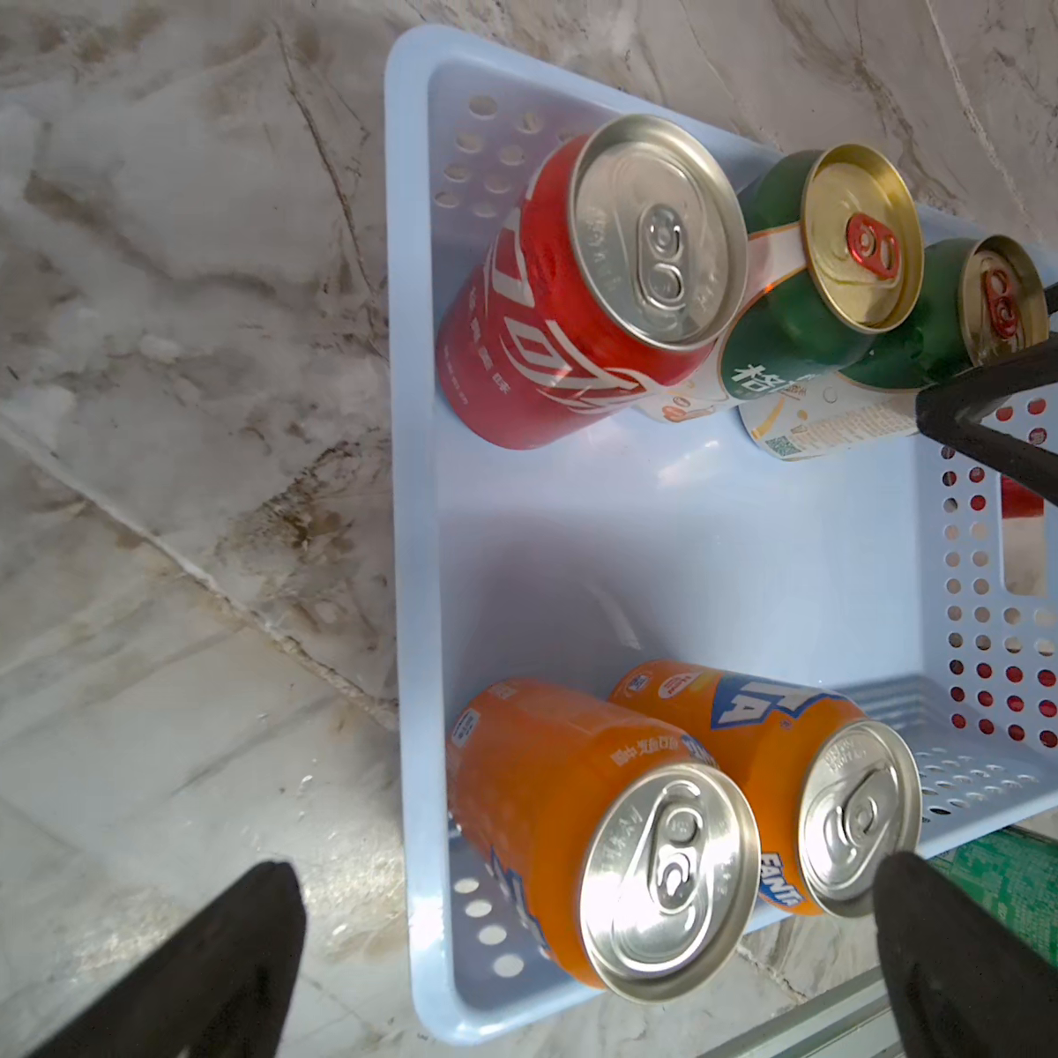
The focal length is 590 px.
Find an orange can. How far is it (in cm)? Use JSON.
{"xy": [605, 821], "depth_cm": 14.0}
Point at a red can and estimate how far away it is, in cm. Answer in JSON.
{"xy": [599, 299], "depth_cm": 14.0}
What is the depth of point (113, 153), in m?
0.190
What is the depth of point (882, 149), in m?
0.359
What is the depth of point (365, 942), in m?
0.221
